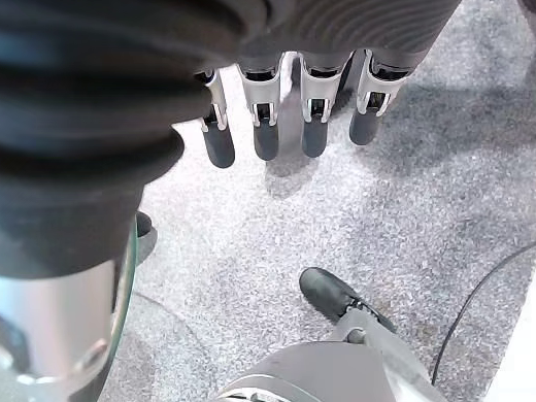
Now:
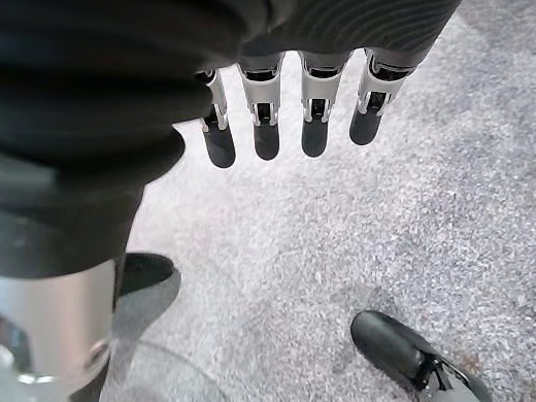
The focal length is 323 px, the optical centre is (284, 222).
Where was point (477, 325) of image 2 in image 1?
[392, 280]
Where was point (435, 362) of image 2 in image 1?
[358, 303]
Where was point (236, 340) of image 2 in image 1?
[204, 288]
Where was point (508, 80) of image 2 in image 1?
[439, 98]
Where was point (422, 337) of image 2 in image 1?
[351, 288]
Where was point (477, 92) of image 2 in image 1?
[415, 104]
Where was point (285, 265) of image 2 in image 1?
[250, 229]
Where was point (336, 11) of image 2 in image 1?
on the gripper
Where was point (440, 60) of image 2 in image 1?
hidden
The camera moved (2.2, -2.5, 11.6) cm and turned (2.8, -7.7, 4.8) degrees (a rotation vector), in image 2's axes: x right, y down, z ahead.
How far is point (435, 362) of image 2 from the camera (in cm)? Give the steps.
Same point in image 1: (358, 303)
Lens distortion: small
Without the rotation = (358, 303) rotated by (-2.8, 7.7, -4.8) degrees = (414, 315)
Disparity in y = 315 − 362 = -47 px
Pixels from centre = 315 − 222 = 93 px
Depth = (focal length × move down − pixels from centre × move ahead) ÷ disparity = (323 × (-2.5) − 93 × 11.6) ÷ (-47) = (-807.5 − 1078.8) ÷ (-47) = -1886.3 ÷ (-47) = 40.1 cm
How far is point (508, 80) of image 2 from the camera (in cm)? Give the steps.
Same point in image 1: (439, 98)
Lens distortion: small
Without the rotation = (439, 98) rotated by (-2.8, 7.7, -4.8) degrees = (481, 92)
Disparity in x = 481 − 508 = -27 px
Pixels from centre = 481 − 284 = 197 px
Depth = (focal length × move right − pixels from centre × move ahead) ÷ disparity = (323 × 2.2 − 197 × 11.6) ÷ (-27) = (710.6 − 2285.2) ÷ (-27) = -1574.6 ÷ (-27) = 58.3 cm
